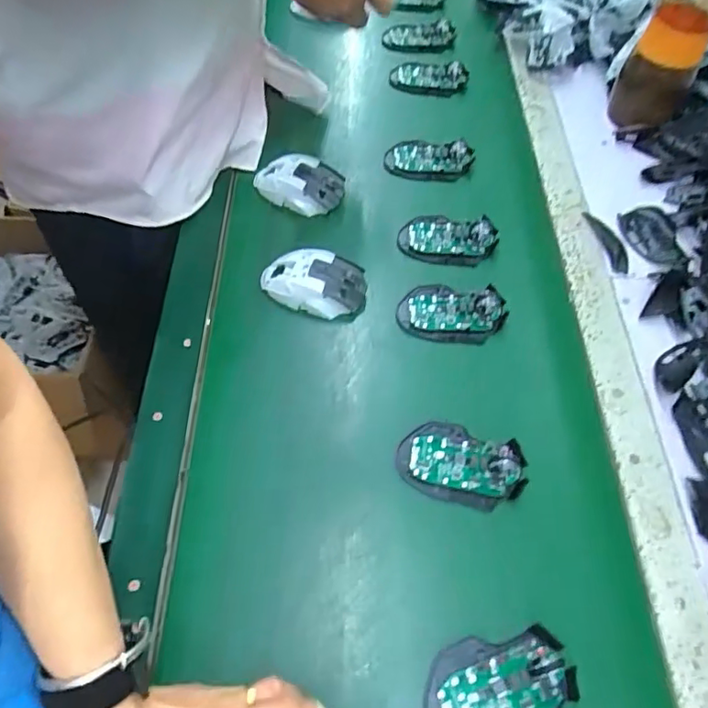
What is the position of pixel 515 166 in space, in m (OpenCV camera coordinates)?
(0.223, -0.259, 0.779)

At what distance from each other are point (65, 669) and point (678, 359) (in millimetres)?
600

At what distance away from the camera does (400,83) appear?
84.3cm

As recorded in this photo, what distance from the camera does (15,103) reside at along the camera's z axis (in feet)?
1.813

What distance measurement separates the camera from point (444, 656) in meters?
0.442

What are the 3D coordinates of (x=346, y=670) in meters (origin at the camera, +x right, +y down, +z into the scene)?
(-0.006, 0.245, 0.436)

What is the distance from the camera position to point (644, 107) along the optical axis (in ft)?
2.586

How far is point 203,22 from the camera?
20.71 inches

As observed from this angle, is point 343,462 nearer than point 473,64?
Yes

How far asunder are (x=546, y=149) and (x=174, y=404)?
1.927 feet

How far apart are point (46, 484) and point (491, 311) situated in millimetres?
452

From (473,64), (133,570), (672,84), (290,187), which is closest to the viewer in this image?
(133,570)

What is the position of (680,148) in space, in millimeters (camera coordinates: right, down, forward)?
(437, -276, 757)

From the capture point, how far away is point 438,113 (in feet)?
2.802

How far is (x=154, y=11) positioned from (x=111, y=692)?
1.656ft

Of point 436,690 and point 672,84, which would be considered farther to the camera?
point 672,84

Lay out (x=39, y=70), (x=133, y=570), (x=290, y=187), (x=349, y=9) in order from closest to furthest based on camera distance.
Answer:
(x=133, y=570) < (x=39, y=70) < (x=349, y=9) < (x=290, y=187)

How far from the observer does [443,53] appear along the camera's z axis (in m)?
0.878

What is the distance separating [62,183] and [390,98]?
0.477 meters

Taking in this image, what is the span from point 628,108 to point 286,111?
491 mm

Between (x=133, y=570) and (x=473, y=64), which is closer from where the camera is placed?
(x=133, y=570)

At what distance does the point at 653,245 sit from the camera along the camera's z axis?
2.228ft

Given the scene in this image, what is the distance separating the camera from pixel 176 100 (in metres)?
0.593
